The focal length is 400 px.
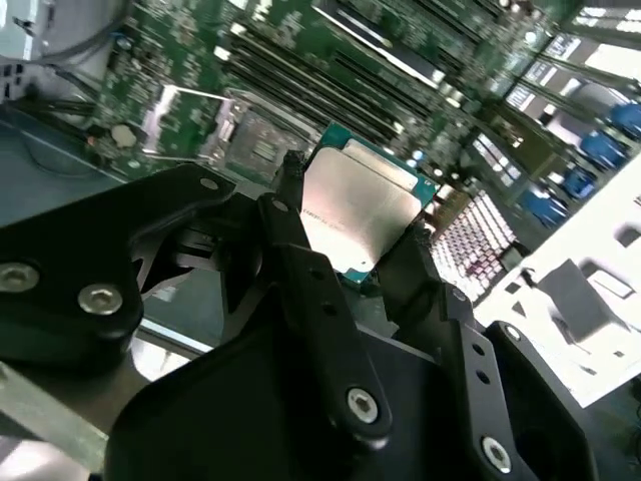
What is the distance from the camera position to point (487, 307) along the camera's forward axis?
0.765 feet

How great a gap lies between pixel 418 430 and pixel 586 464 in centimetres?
3.6

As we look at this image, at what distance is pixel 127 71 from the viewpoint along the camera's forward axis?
31.9 centimetres

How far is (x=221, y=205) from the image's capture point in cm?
10.6

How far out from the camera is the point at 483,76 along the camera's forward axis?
0.305 m

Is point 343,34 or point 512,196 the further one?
point 343,34

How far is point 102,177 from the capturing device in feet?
1.160

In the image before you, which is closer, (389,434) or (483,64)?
(389,434)

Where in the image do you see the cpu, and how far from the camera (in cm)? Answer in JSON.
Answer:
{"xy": [361, 195], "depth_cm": 14.5}

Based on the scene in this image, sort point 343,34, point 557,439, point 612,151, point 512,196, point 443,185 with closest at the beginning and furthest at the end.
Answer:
point 557,439, point 612,151, point 512,196, point 343,34, point 443,185

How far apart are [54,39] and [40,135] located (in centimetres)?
8.3

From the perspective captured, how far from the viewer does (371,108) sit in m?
0.322

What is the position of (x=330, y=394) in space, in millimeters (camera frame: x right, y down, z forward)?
(2, 24, 61)

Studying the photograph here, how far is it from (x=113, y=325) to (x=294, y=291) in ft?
0.107

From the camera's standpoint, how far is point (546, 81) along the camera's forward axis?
30.5 cm

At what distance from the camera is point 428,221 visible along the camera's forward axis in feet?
1.146

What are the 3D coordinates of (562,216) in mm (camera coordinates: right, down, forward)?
(139, -12, 225)

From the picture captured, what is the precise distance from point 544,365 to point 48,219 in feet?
0.379
